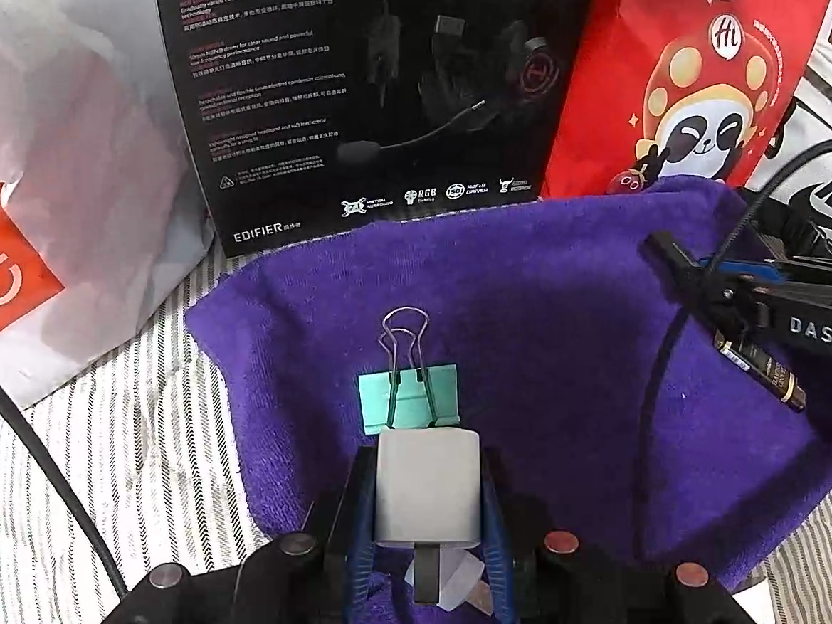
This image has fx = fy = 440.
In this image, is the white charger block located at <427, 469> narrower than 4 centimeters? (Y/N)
Y
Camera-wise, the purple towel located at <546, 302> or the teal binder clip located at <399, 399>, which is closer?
the teal binder clip
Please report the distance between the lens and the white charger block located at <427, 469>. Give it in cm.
10.3 centimeters
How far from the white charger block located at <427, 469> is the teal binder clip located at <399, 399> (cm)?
7.8 centimeters
